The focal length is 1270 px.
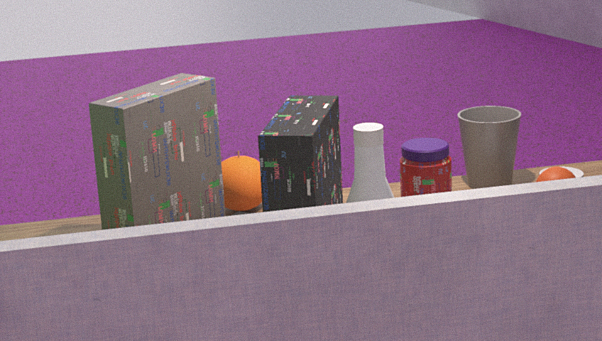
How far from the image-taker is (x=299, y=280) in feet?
2.878

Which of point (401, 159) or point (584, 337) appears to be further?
point (401, 159)

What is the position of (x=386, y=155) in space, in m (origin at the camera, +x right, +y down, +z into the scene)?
(0.279, -0.047, 4.139)

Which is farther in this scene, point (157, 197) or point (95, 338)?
point (157, 197)

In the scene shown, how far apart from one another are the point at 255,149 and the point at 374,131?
3024mm

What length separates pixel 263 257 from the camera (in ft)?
2.846

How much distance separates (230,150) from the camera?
428.9cm

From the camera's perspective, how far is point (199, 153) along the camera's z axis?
5.256 feet

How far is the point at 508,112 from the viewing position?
5.875 feet

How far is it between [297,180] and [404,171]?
0.324 meters

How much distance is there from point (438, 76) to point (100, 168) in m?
3.682

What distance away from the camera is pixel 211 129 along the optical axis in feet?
5.295

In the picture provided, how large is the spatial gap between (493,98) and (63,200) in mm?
1727

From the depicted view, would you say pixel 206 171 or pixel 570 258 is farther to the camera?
pixel 206 171

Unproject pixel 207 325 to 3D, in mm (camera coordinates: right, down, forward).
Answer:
(-64, 106, 875)

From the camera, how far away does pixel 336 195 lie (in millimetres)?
1428

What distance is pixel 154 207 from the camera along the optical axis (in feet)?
5.088
